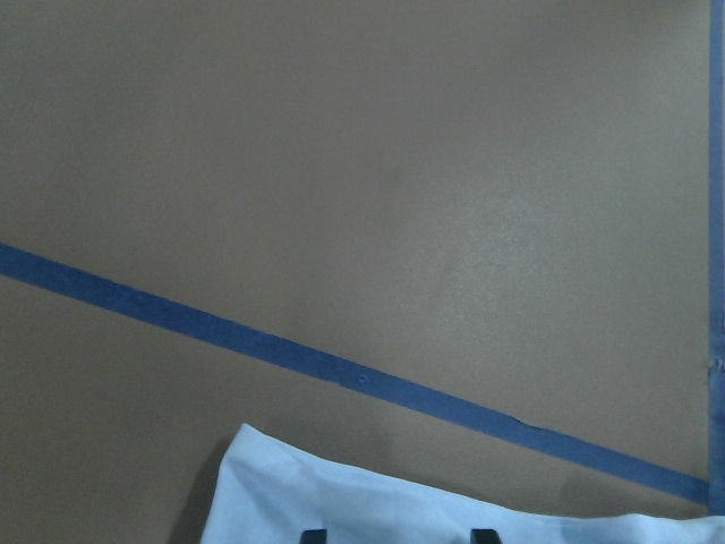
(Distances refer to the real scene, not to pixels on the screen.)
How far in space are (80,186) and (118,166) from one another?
0.60 inches

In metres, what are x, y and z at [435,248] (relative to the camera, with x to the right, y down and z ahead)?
(0.031, -0.011, 0.227)

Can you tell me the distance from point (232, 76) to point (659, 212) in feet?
0.724

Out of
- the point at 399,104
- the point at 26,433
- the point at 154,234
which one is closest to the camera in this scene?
the point at 26,433

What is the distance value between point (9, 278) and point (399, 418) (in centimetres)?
14.5

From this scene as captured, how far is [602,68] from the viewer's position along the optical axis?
0.293m

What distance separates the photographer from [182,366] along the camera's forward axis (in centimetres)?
18.4

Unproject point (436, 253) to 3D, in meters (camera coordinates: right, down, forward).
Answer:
(0.032, -0.009, 0.227)

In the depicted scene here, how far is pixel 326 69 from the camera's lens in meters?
0.241

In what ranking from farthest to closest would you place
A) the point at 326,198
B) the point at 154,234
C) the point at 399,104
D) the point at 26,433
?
1. the point at 399,104
2. the point at 326,198
3. the point at 154,234
4. the point at 26,433

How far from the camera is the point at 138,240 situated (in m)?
0.193

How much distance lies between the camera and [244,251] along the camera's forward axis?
0.666ft

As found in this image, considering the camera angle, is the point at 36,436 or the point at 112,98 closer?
the point at 36,436

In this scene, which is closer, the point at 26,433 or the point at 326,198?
the point at 26,433

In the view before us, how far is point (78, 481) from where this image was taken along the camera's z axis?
16.5cm

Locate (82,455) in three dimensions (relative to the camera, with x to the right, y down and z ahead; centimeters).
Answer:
(-8.9, 5.7, 16.7)

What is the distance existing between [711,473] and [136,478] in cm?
23.7

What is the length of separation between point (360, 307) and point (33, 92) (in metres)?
0.149

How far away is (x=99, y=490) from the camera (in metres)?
0.166

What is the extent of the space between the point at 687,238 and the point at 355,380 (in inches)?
7.66

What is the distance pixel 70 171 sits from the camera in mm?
194

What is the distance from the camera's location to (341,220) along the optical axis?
0.219 m
